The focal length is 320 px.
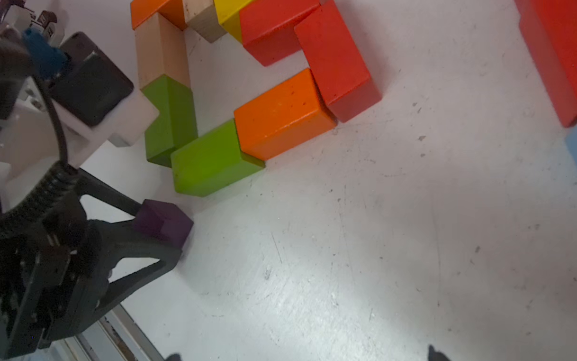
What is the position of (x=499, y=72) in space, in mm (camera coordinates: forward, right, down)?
(171, 118, -56)

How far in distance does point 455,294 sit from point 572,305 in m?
0.050

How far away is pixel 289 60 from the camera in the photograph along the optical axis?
0.801 feet

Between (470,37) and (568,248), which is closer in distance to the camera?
(568,248)

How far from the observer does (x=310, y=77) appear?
0.198 m

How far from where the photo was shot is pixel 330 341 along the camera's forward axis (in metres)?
0.190

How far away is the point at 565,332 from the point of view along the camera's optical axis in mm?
137

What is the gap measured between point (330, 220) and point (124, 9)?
0.326m

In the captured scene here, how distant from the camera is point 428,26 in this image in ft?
0.643

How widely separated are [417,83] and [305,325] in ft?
0.514

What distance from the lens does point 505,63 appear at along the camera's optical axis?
0.559 ft

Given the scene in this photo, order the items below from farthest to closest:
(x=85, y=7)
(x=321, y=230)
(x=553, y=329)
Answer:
(x=85, y=7) > (x=321, y=230) > (x=553, y=329)

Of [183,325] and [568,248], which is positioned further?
[183,325]

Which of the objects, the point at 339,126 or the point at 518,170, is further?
the point at 339,126

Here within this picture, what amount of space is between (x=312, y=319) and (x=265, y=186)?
0.299ft

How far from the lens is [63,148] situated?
15.6 cm

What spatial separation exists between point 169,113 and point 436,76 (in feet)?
0.645

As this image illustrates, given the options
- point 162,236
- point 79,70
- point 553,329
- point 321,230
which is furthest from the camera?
point 162,236

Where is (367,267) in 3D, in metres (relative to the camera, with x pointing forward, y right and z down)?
(0.187, 0.048, 0.049)

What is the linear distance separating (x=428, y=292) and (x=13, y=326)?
218mm

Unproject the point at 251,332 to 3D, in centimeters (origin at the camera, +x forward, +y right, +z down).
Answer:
(21.7, -2.5, 9.7)

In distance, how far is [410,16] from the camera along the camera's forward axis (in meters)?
0.203

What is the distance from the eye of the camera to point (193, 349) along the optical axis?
23.8 cm
